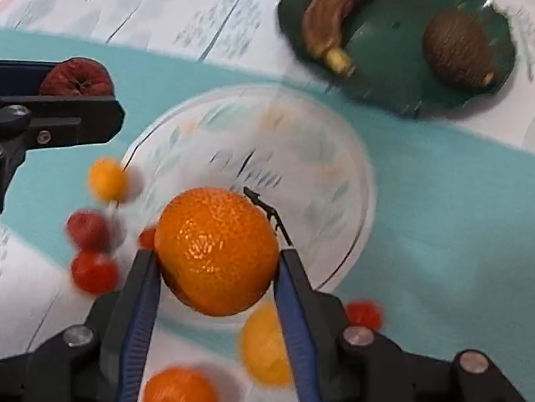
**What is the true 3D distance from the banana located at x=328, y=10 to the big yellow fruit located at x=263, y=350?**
28.4 cm

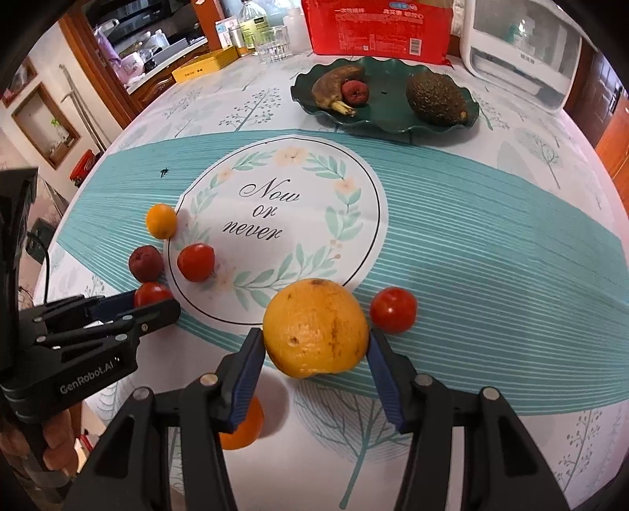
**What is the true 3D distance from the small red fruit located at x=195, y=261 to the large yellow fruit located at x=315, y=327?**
10.9 cm

